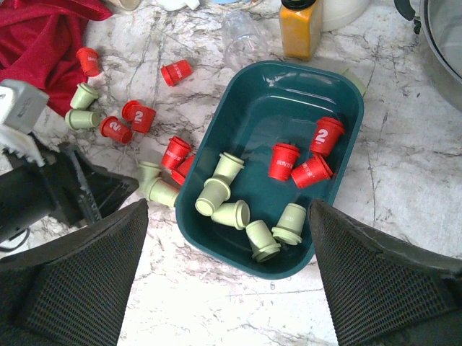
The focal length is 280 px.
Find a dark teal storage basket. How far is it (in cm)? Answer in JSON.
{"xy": [273, 102], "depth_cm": 40.1}
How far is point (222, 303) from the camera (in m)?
0.35
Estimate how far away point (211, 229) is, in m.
0.37
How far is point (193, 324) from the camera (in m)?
0.36
